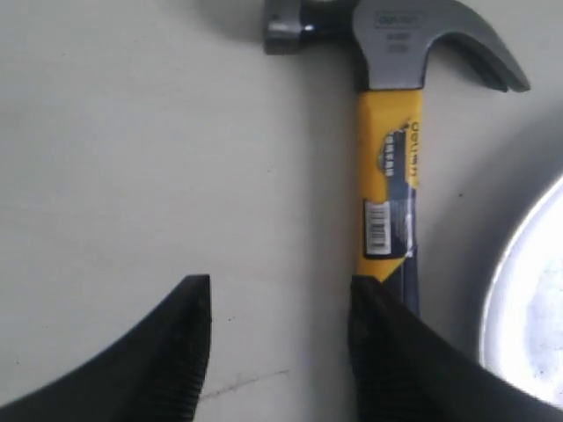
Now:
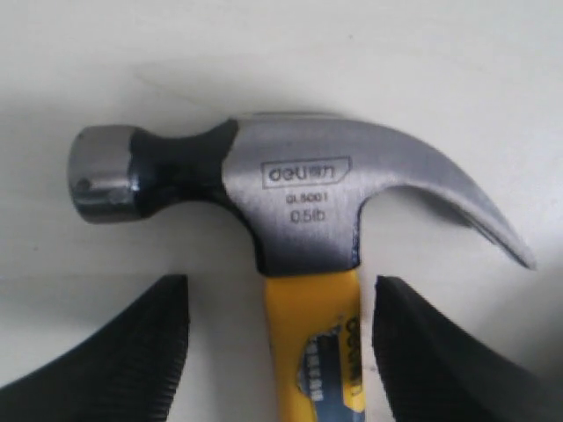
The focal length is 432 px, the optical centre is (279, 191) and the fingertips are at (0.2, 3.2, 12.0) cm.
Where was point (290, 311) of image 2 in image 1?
[378, 114]
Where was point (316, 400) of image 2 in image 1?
[388, 175]
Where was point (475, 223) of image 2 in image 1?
[493, 61]
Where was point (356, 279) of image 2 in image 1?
[419, 96]
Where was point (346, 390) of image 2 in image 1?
[407, 171]
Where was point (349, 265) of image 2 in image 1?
[418, 85]
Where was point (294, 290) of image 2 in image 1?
[383, 100]
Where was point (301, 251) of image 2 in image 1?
[391, 73]
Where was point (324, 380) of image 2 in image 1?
[394, 162]
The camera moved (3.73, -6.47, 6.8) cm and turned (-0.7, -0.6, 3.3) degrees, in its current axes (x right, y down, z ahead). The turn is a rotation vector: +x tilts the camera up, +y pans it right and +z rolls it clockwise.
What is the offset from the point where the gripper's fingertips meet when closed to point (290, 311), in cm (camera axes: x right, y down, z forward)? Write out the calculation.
Same point in image 1: (378, 114)
Lens distortion: small
Without the rotation = (378, 114) rotated by (0.7, 0.6, -3.3) degrees = (378, 103)
Disparity in y = 103 - 311 = -208 px
Pixels from centre = 103 - 191 = -88 px
Depth = (focal length * move down - pixels from centre * move ahead) / disparity = (432 * (-6.47) - (-88) * 6.8) / (-208) = (-2795.04 - (-598.4)) / (-208) = -2196.64 / (-208) = 10.6 cm
Right of the camera = (x - centre x) * depth / focal length = (290 - 279) * 10.6 / 432 = 0.3 cm
Down from the camera = (y - centre y) * depth / focal length = (311 - 191) * 10.6 / 432 = 2.9 cm
From the fingertips = (right, down, depth) - fingertips = (0.3, 2.9, 10.6) - (0.2, 3.2, 12.0) = (0.1, -0.3, -1.4) cm
Is that point where the fingertips would close? yes
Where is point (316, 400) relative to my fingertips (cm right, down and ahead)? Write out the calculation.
Same point in image 1: (388, 175)
Lens distortion: small
Without the rotation = (388, 175) rotated by (0.7, 0.6, -3.3) degrees = (392, 163)
Disparity in y = 163 - 400 = -237 px
Pixels from centre = 163 - 191 = -28 px
Depth = (focal length * move down - pixels from centre * move ahead) / disparity = (432 * (-6.47) - (-28) * 6.8) / (-237) = (-2795.04 - (-190.4)) / (-237) = -2604.64 / (-237) = 11.0 cm
Right of the camera = (x - centre x) * depth / focal length = (316 - 279) * 11.0 / 432 = 0.9 cm
Down from the camera = (y - centre y) * depth / focal length = (400 - 191) * 11.0 / 432 = 5.3 cm
From the fingertips = (right, down, depth) - fingertips = (0.9, 5.3, 11.0) - (0.2, 3.2, 12.0) = (0.7, 2.1, -1.0) cm
Is that point where the fingertips would close? maybe
